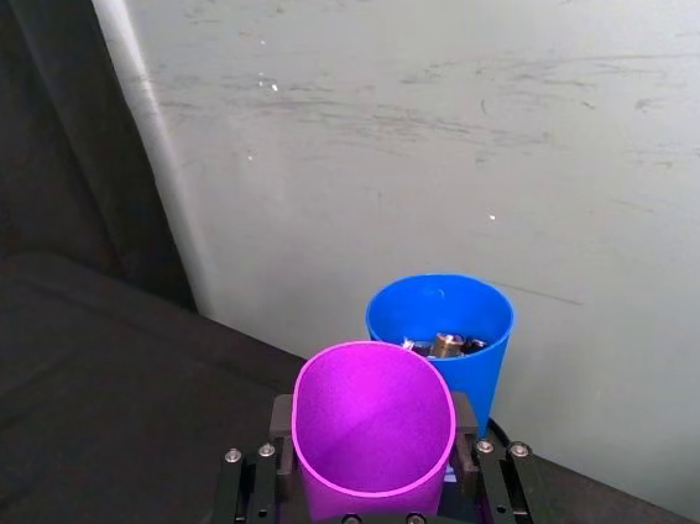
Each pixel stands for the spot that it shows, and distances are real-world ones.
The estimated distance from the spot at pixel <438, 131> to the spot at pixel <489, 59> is 3.8 inches.
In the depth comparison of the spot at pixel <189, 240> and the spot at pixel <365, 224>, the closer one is the spot at pixel <365, 224>.
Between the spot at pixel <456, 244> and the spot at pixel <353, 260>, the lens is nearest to the spot at pixel <456, 244>.
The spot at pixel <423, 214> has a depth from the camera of 24.5 inches.
